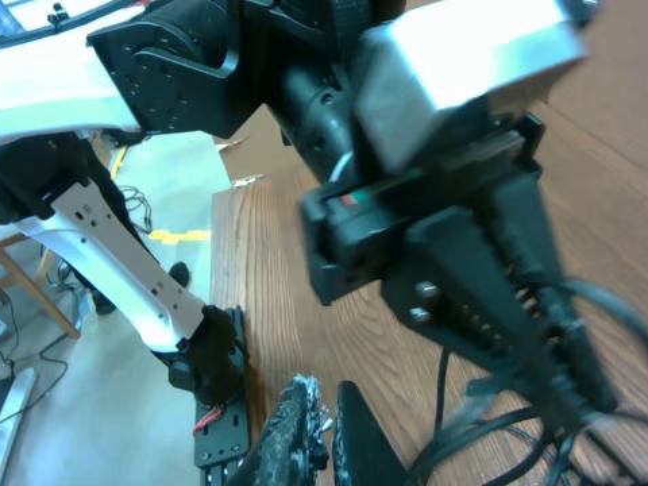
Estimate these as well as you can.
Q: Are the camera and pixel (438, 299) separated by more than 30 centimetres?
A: no
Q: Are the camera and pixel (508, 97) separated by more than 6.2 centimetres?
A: yes
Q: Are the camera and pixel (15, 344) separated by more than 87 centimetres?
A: yes
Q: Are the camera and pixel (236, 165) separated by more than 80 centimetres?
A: yes
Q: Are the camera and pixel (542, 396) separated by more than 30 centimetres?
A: no
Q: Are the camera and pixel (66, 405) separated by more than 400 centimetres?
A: no
